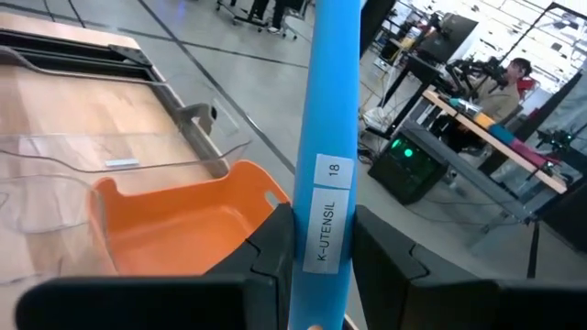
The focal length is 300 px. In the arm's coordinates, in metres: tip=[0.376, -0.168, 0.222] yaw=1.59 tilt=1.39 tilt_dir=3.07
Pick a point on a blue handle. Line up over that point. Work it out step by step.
Blue handle: pixel (325, 195)
Spot straight below the gripper: (322, 216)
Error right in the image ≈ -0.007 m
Error up in the image ≈ -0.007 m (measured parallel to the ground, though from here the point appears above the landing spot)
Image right, in the arm's axes = (cos(yaw), sin(yaw)) = (cos(1.59), sin(1.59)) = (-0.019, 1.000)
Image up, in the arm's axes = (-sin(yaw), cos(yaw)) = (-1.000, -0.019)
Move = error right × image right + error up × image up = -0.007 × (-0.019, 1.000) + (-0.007) × (-1.000, -0.019) = (0.007, -0.007) m
Target = tip + move = (0.376, -0.168) + (0.007, -0.007) = (0.383, -0.175) m
Distance to move = √(0.007² + (-0.007)²) = 0.010 m
Lined up before moving (within 0.02 m)? 0.010 < 0.02, so yes
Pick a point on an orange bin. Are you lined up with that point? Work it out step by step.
Orange bin: pixel (171, 229)
Spot straight below the gripper: (322, 216)
Error right in the image ≈ -0.061 m
Error up in the image ≈ 0.173 m (measured parallel to the ground, though from here the point appears below the landing spot)
Image right, in the arm's axes = (cos(yaw), sin(yaw)) = (cos(1.59), sin(1.59)) = (-0.019, 1.000)
Image up, in the arm's axes = (-sin(yaw), cos(yaw)) = (-1.000, -0.019)
Move = error right × image right + error up × image up = -0.061 × (-0.019, 1.000) + 0.173 × (-1.000, -0.019) = (-0.172, -0.064) m
Target = tip + move = (0.376, -0.168) + (-0.172, -0.064) = (0.204, -0.232) m
Distance to move = √((-0.172)² + (-0.064)²) = 0.184 m
Lined up (within 0.02 m)? 0.184 ≥ 0.02, so no
